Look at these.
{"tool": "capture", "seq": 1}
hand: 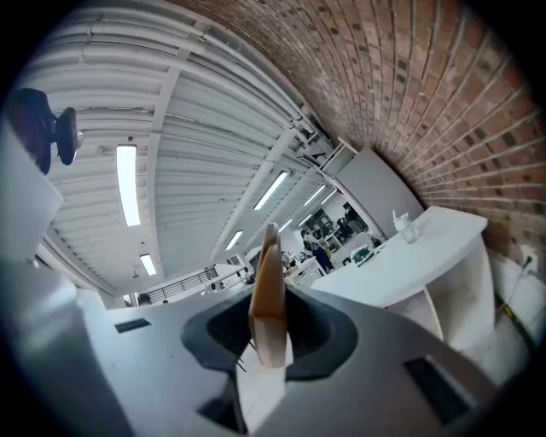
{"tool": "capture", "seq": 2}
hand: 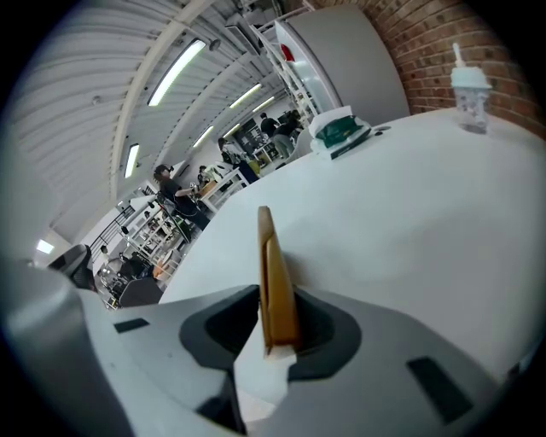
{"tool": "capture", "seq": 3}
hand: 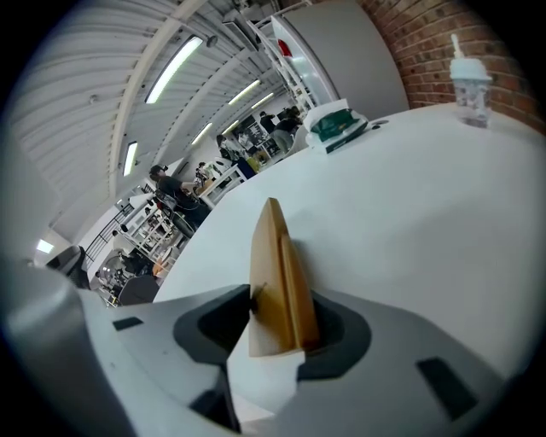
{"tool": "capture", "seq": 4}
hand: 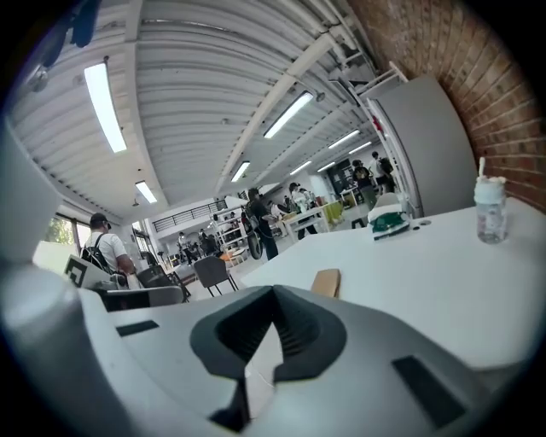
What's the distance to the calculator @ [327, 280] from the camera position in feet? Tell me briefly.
1.2 feet, roughly.
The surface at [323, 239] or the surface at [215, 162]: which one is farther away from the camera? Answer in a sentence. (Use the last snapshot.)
My answer is the surface at [215, 162].
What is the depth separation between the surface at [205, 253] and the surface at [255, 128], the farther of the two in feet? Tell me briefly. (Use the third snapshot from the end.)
Around 12.7 feet, I think.
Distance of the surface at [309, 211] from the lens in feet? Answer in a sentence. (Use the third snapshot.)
The surface at [309, 211] sits about 0.6 feet away.
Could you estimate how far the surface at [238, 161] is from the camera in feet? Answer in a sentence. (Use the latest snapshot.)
The surface at [238, 161] sits about 12.2 feet away.
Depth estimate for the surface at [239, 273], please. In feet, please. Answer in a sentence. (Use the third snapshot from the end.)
That's 0.7 feet.
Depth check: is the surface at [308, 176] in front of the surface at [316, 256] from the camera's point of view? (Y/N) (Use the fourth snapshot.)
N
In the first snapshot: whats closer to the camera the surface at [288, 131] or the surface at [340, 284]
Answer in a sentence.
That's the surface at [340, 284].
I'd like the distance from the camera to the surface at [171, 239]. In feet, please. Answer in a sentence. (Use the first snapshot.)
Its depth is about 8.7 feet.
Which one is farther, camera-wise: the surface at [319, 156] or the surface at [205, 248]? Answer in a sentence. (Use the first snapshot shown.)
That's the surface at [205, 248].
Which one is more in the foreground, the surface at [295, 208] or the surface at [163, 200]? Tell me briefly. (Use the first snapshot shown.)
The surface at [163, 200], I think.
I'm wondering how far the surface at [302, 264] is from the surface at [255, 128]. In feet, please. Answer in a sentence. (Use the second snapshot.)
That's roughly 17.7 feet.
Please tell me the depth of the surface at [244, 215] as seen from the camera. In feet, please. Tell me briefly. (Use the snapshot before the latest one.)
Approximately 1.1 feet.
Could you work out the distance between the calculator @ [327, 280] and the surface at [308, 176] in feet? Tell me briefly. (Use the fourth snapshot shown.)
approx 15.0 feet
